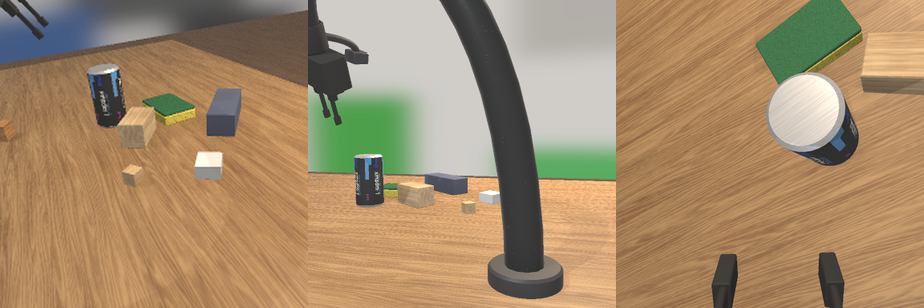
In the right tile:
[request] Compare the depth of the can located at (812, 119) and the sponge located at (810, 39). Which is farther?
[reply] sponge
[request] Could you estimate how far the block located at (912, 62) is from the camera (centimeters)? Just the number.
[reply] 25.6
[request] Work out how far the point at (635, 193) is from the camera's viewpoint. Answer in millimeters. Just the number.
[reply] 436
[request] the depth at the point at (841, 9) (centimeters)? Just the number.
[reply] 31.4
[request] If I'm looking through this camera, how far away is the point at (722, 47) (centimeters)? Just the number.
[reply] 40.9
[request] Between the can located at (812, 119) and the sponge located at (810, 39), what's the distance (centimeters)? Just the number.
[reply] 16.1
